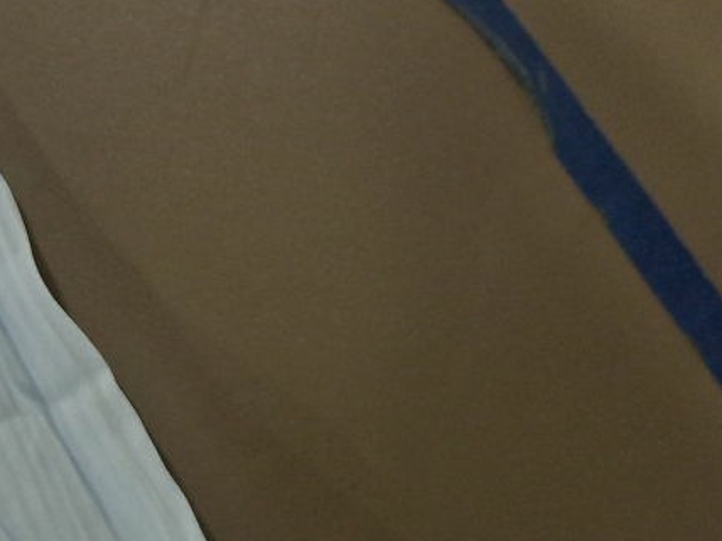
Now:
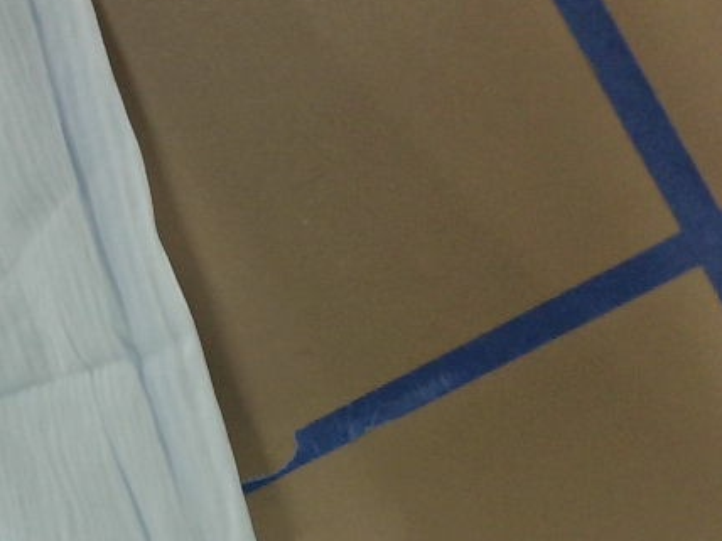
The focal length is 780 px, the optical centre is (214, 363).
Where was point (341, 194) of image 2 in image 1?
[380, 506]
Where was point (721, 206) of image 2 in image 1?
out of view
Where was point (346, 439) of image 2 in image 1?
out of view
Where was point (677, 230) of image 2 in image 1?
out of view
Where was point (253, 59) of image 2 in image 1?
[254, 339]
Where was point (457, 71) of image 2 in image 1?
[516, 350]
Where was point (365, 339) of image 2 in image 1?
out of view
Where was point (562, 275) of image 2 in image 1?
out of view
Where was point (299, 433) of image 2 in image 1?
out of view
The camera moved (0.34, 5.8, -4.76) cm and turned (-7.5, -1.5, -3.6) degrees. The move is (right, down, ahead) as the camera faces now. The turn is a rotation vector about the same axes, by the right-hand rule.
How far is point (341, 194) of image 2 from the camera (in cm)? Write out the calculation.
Same point in image 1: (380, 506)
Lens distortion: small
Corrected for the turn = (380, 506) rotated by (7.5, 1.5, 3.6) degrees = (393, 414)
Disparity in y = 414 − 194 = 220 px
Pixels from centre = 414 − 363 = 51 px
Depth = (focal length × move down − pixels from centre × move ahead) / disparity = (780 × 5.8 − 51 × (-4.76)) / 220 = (4524 − (-242.76)) / 220 = 4766.76 / 220 = 21.7 cm
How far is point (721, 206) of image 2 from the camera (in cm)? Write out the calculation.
Same point in image 1: out of view, so can't triangulate
Depth ≈ 19.7 cm
